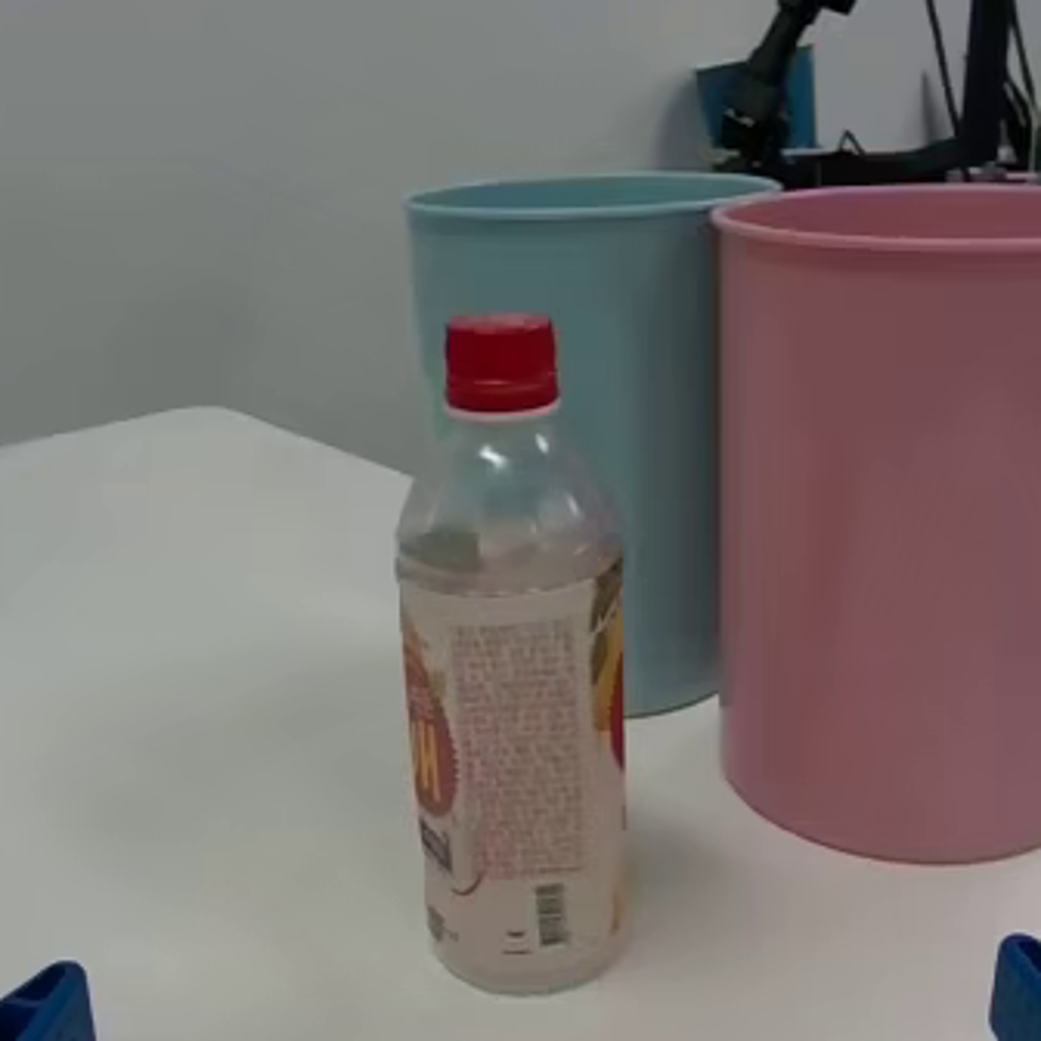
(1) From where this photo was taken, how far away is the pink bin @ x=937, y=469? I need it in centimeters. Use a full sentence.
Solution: The pink bin @ x=937, y=469 lies at roughly 38.1 centimeters from the camera.
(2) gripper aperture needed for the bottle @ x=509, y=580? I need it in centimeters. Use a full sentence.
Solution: The bottle @ x=509, y=580 is approximately 6.4 centimeters in width.
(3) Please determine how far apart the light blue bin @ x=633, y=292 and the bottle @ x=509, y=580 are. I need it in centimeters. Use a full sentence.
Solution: The actual distance between the light blue bin @ x=633, y=292 and the bottle @ x=509, y=580 is close to 18.4 centimeters.
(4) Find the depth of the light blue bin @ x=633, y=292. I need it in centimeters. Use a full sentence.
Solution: The distance from the camera to the light blue bin @ x=633, y=292 is 46.8 centimeters.
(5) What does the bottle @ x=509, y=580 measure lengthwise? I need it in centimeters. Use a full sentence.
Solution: The estimate for the length of the bottle @ x=509, y=580 is 20.8 centimeters.
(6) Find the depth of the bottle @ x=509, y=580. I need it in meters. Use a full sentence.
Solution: The bottle @ x=509, y=580 lies at roughly 0.333 meters from the camera.
